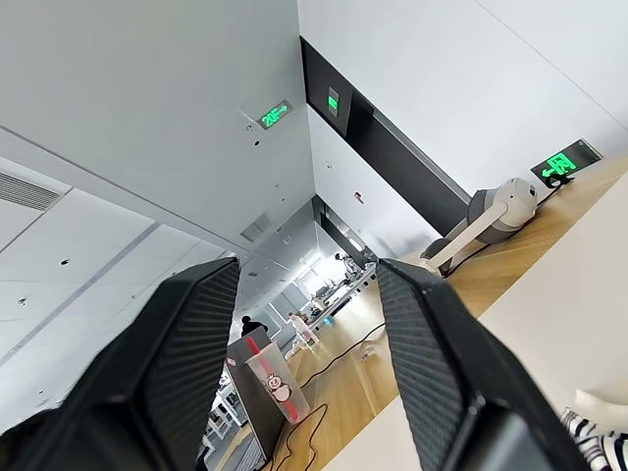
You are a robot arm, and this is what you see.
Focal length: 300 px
More than 50 centimeters between the camera and point [297, 401]? Write 1 for yes and 0 for no.
Answer:
1
I'm wondering how far point [175, 409] is from point [548, 345].
Answer:
33.2 centimeters
need distance point [203, 407] to point [286, 441]
Answer:
65.0 centimeters
the camera and point [203, 407] more than 10 centimeters apart? Write 1 for yes and 0 for no.
Answer:
0
